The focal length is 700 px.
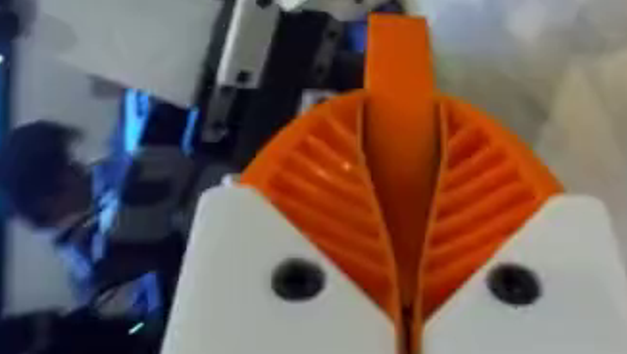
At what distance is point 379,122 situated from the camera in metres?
0.182

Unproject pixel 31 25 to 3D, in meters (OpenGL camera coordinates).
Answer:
(-0.127, 0.069, -0.330)

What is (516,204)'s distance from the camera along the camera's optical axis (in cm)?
15.7

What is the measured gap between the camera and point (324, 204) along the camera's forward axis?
6.38 inches

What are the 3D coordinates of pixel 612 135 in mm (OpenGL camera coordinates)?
(147, 20, -333)

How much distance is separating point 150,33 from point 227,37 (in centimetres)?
3.7

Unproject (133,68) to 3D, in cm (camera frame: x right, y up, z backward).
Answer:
(-8.4, 5.2, -34.0)

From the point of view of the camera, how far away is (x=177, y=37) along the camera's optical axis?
0.338 metres

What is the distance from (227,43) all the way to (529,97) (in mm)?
170

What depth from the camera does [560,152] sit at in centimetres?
36.5

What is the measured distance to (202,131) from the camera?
0.357m

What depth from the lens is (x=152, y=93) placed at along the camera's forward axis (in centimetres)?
34.6

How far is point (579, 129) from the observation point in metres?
0.351

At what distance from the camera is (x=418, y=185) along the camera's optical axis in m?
0.178

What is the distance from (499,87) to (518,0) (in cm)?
5.2
